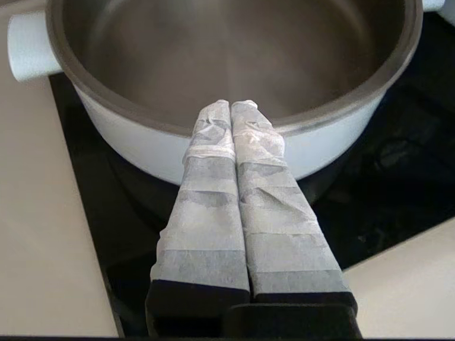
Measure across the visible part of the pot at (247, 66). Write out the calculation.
Physical span ≈ 26.1 cm
Edge pixels: (73, 84), (414, 49)
Apparent span = sqrt((414 - 73)^2 + (84 - 49)^2) = 343 px
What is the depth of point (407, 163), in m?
0.372
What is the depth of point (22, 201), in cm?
36.3
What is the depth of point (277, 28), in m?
0.447
